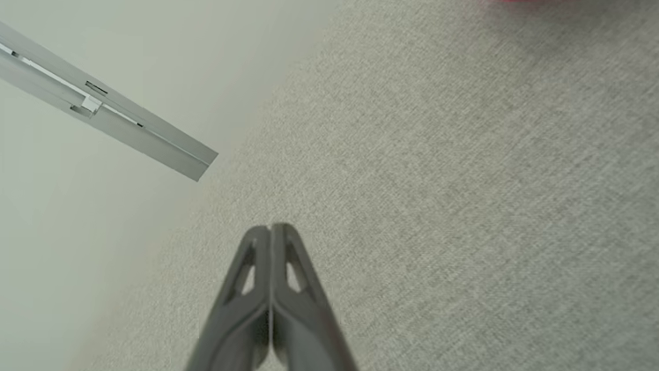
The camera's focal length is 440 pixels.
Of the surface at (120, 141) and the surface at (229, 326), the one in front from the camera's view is the surface at (229, 326).
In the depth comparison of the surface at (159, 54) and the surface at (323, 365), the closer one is the surface at (323, 365).
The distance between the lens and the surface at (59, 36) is sixty centimetres.
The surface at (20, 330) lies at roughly eighty-seven centimetres from the camera.
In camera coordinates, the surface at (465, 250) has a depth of eighteen centimetres.
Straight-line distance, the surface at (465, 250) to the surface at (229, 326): thirteen centimetres.
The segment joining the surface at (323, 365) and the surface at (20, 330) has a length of one hundred eleven centimetres.
